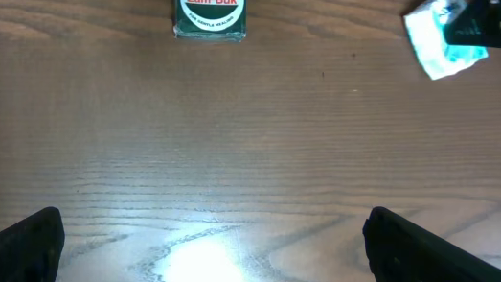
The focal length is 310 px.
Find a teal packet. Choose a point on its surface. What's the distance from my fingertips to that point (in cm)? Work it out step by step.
Where the fingertips would meet: pixel (209, 226), depth ≈ 9.5 cm
Teal packet: pixel (444, 58), depth ≈ 30.4 cm
Ahead = object depth − fingertip depth = 30.4 − 9.5 = 20.9 cm
Right of the fingertips ≈ 23.1 cm
Down from the fingertips ≈ -9.0 cm
Total distance = √(ahead² + right² + down²) = √(20.9² + 23.1² + (-9.0)²) = 32.4 cm
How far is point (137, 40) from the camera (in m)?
0.29
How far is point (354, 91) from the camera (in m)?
0.31
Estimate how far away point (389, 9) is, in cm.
31.6
